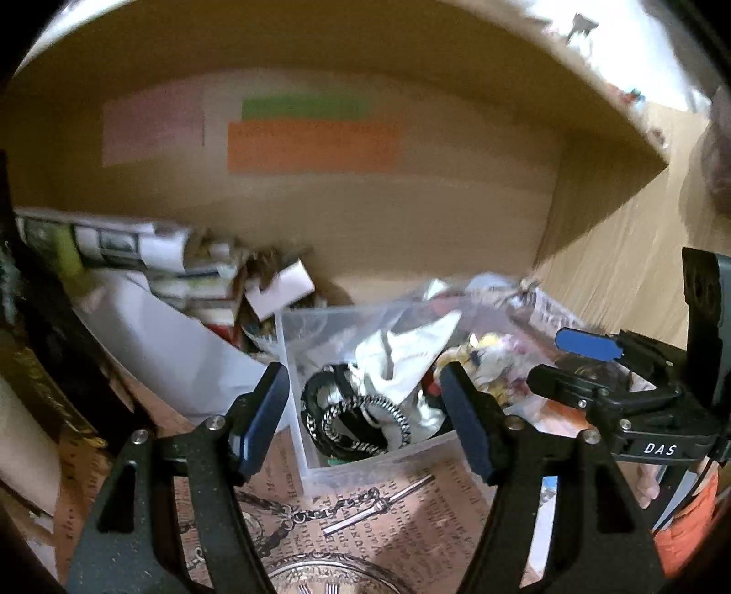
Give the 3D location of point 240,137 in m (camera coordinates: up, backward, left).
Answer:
(0.177, -0.256, 0.140)

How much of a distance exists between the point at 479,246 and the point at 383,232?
0.172 meters

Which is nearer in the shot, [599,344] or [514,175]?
[599,344]

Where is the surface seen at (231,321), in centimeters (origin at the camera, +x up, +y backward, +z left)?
(-2.5, -25.6, 13.2)

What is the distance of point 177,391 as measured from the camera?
0.201 metres

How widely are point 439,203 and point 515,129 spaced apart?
0.180 m

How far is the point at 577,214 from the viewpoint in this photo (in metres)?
0.366

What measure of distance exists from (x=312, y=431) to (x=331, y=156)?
0.936 feet

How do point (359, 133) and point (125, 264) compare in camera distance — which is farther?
point (359, 133)

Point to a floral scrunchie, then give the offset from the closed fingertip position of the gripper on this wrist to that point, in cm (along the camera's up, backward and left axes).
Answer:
(484,361), offset (-1.7, -7.4, -9.4)

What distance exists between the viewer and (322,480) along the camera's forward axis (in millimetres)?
145

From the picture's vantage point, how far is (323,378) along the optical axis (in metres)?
0.207

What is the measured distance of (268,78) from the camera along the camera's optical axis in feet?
0.741

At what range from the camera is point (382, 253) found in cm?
39.0

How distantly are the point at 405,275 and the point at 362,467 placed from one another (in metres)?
0.311

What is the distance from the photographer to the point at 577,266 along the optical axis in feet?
1.254

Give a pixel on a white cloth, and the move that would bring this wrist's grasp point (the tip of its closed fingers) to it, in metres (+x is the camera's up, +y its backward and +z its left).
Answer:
[402,352], offset (-0.007, -0.077, -0.028)

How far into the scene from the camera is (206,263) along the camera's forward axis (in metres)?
0.239

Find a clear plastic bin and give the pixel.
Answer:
(308, 439)

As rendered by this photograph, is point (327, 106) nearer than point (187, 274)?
No
